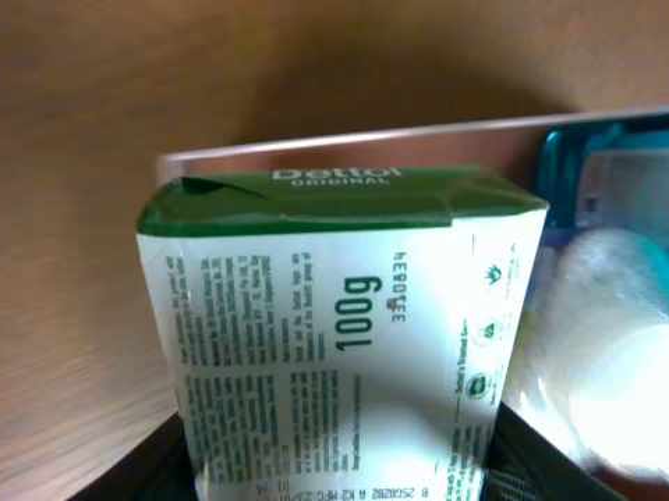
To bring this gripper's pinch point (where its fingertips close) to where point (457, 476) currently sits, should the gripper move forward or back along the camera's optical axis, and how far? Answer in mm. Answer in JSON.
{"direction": "back", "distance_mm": 19}

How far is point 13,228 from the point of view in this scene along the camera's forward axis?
21.3cm

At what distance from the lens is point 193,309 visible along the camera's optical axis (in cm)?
6.1

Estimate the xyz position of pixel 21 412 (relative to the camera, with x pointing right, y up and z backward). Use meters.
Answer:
(-0.157, -0.082, -0.230)

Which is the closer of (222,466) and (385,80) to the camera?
(222,466)

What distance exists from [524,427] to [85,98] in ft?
0.71

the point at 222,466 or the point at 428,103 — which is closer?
the point at 222,466

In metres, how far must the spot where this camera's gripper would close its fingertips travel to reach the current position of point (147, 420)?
0.18

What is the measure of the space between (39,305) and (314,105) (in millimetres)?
163

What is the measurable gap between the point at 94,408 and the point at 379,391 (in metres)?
0.22

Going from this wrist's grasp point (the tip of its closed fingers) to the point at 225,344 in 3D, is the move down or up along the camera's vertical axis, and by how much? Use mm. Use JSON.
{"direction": "up", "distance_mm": 21}

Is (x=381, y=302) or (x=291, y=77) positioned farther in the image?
(x=291, y=77)

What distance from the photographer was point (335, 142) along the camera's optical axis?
0.706 ft

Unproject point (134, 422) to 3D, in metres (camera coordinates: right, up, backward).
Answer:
(-0.103, -0.089, -0.236)

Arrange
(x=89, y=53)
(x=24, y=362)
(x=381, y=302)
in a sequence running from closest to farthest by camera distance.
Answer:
(x=381, y=302)
(x=89, y=53)
(x=24, y=362)

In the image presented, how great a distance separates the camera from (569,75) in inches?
8.56

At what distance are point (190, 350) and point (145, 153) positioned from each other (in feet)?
0.56

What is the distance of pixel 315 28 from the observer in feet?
0.68

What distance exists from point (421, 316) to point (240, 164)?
0.17 meters

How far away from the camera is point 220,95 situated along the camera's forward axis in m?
0.21

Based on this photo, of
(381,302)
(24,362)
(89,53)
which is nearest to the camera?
(381,302)

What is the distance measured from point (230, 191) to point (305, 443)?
0.04 m

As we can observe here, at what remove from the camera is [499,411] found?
0.08 metres

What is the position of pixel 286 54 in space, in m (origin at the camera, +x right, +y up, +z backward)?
(-0.022, 0.090, -0.207)

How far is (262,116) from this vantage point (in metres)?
0.21

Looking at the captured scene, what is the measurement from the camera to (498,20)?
0.690 ft

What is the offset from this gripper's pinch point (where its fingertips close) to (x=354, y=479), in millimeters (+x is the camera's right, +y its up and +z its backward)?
(1, -5, 20)
